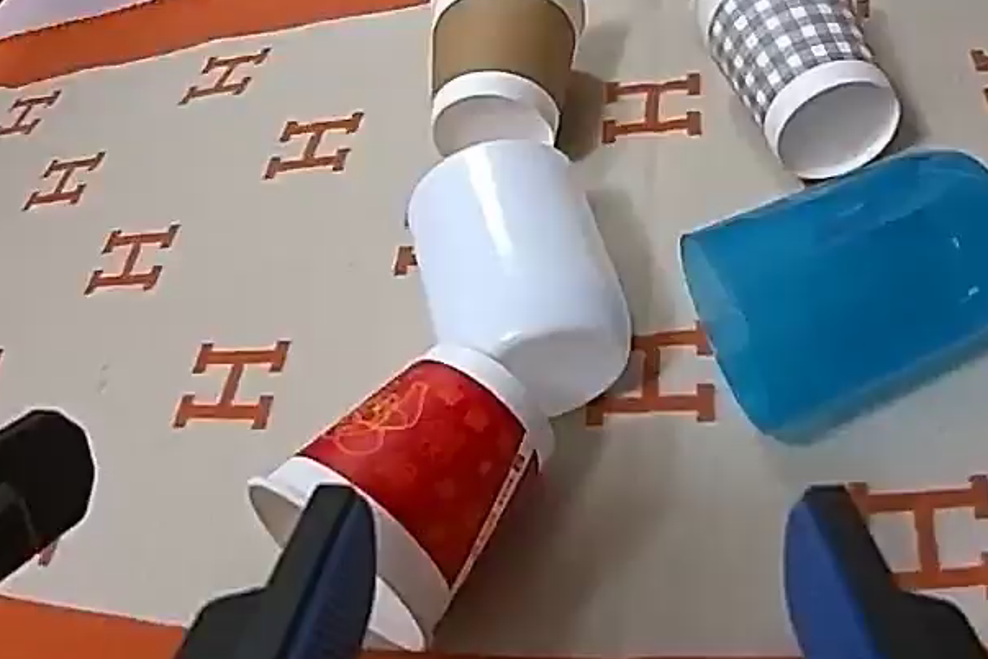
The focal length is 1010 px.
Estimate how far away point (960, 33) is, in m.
0.445
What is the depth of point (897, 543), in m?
0.285
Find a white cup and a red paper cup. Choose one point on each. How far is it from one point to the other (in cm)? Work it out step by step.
White cup: at (515, 268), depth ≈ 32.8 cm
Red paper cup: at (443, 446), depth ≈ 28.3 cm
Offset in the image plane ≈ 5.4 cm
Depth offset = 32.8 - 28.3 = 4.5 cm
Total distance = √(offset in the image plane² + depth offset²) = √(5.4² + 4.5²) = 7.0 cm
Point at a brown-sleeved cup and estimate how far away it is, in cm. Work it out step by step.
Position in the image: (507, 17)
Opposite edges: (431, 55), (572, 55)
Apparent size = 572 - 431 = 141 px
True size ≈ 6.2 cm
Depth = focal length · true size / apparent size = 1010 · 6.2 / 141 = 44.4 cm
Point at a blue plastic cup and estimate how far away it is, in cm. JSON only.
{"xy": [852, 290], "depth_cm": 29.1}
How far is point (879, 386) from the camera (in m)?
0.305
